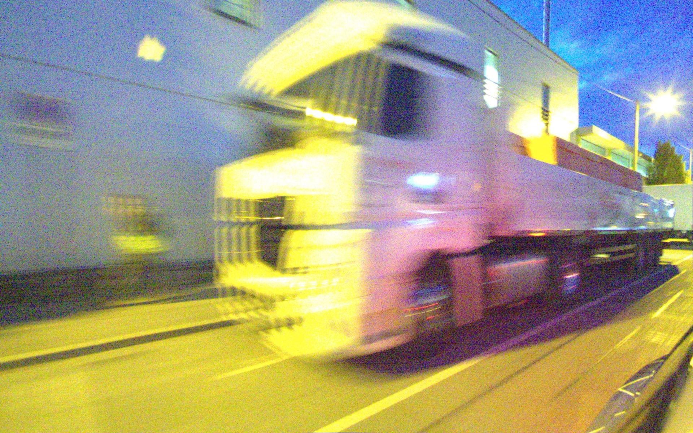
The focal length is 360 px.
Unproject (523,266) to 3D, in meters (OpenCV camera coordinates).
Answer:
(2.63, 0.75, 5.18)

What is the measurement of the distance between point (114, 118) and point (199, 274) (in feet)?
11.8

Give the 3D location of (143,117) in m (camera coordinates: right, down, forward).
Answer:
(-4.36, -1.99, 7.87)

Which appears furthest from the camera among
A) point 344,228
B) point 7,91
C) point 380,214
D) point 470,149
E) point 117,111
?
point 117,111

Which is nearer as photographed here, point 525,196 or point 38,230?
point 525,196

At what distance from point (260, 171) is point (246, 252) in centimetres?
99

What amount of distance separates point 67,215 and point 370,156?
6803 mm

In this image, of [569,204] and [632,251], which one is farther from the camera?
[632,251]

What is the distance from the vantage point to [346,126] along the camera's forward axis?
3121mm

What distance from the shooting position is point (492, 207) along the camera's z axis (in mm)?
4894

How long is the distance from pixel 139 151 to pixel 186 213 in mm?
1638

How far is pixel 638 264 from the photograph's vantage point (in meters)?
9.84

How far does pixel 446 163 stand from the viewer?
3.94 metres

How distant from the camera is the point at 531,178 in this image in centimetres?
509

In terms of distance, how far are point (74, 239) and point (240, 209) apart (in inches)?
188

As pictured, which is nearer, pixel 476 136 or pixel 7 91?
pixel 476 136

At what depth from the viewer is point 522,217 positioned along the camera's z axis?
486cm

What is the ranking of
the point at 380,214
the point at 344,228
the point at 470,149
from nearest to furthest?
1. the point at 344,228
2. the point at 380,214
3. the point at 470,149

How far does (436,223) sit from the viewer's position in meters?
3.82

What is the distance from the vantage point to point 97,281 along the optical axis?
21.0 feet

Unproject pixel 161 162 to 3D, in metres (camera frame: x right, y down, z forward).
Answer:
(-4.06, -1.08, 8.10)

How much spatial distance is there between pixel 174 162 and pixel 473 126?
6.74 metres

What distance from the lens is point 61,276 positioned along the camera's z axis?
658 cm
